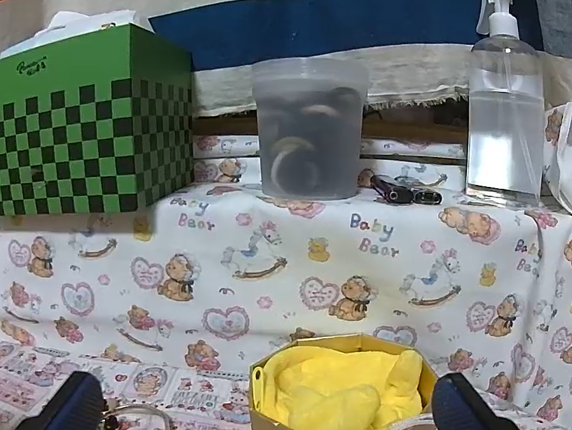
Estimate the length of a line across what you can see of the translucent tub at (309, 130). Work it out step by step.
True span ~ 7.8 cm
Opposite edges: (258, 129), (362, 129)
Apparent span = 362 - 258 = 104 px
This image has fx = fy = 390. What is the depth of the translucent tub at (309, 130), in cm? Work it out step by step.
Distance = focal length * true span / apparent span = 390 * 7.8 / 104 = 29.2 cm
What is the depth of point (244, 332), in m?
0.300
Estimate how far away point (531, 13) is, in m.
0.224
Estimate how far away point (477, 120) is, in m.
0.281
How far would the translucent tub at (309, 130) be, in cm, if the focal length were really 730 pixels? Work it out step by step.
Distance = focal length * true span / apparent span = 730 * 7.8 / 104 = 54.8 cm
